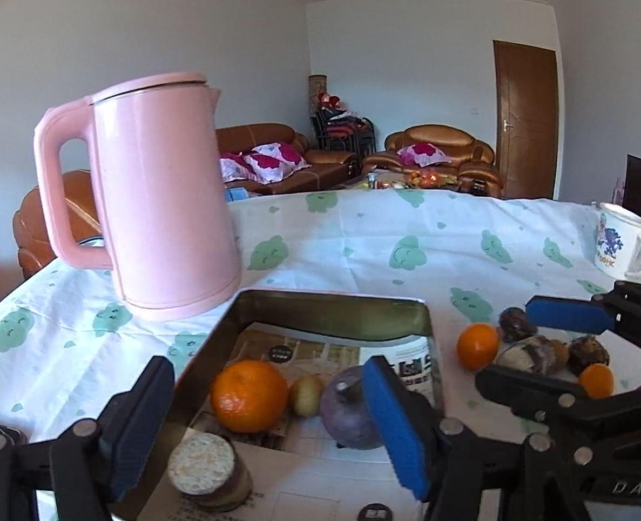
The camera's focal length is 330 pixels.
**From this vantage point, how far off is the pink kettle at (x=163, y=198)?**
26.3 cm

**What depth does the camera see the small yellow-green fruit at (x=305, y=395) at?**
18.7 cm

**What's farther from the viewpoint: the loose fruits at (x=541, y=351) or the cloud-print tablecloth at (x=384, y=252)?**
the cloud-print tablecloth

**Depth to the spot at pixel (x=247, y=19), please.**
298.1 cm

